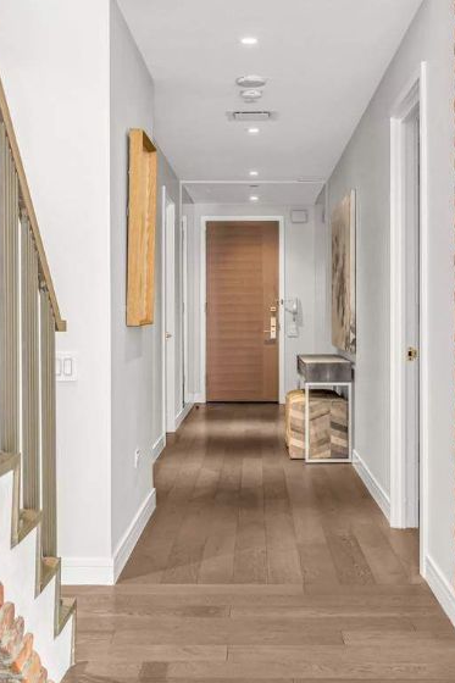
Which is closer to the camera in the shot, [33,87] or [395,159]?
[33,87]

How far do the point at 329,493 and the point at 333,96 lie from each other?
2440mm

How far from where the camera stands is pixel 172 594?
11.1 feet

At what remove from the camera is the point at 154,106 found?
17.0 feet

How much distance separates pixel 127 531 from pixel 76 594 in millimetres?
523

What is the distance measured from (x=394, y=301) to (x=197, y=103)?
186 centimetres

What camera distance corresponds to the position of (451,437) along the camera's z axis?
299cm

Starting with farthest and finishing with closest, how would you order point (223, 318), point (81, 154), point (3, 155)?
point (223, 318), point (81, 154), point (3, 155)

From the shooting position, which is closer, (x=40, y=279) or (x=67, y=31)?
(x=40, y=279)

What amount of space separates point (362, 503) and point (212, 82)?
260 cm

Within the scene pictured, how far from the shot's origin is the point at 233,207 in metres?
9.83

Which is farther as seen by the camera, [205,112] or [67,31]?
[205,112]

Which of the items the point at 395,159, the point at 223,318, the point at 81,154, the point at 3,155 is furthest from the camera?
the point at 223,318

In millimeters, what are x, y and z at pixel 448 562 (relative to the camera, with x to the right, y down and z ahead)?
(818, 818, 3100)

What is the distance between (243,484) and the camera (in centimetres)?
537

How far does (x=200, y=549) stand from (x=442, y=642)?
54.8 inches

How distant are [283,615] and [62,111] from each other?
2.17 m

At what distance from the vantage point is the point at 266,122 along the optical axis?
561 centimetres

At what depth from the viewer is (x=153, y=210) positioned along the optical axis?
4.05 meters

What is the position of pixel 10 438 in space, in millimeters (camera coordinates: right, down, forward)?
(-566, 251, 2200)

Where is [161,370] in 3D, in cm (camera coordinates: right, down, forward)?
(-51, 22, 644)

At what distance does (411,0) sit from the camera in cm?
346

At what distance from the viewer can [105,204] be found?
3375mm
